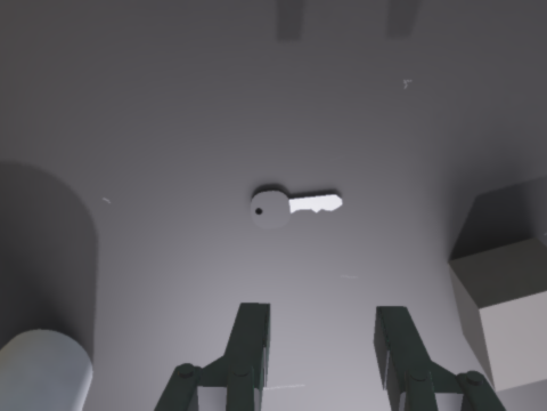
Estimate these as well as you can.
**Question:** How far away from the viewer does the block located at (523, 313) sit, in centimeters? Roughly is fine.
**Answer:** Somewhere near 25 centimeters.

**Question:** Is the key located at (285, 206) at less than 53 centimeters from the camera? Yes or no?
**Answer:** Yes

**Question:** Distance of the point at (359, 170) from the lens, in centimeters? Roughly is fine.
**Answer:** 28 centimeters from the camera.

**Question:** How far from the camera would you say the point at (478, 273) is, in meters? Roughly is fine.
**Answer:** It's roughly 0.28 meters from the lens.

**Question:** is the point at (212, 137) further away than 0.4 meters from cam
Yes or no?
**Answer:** No

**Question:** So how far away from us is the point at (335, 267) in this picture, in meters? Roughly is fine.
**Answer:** Its depth is about 0.30 meters.

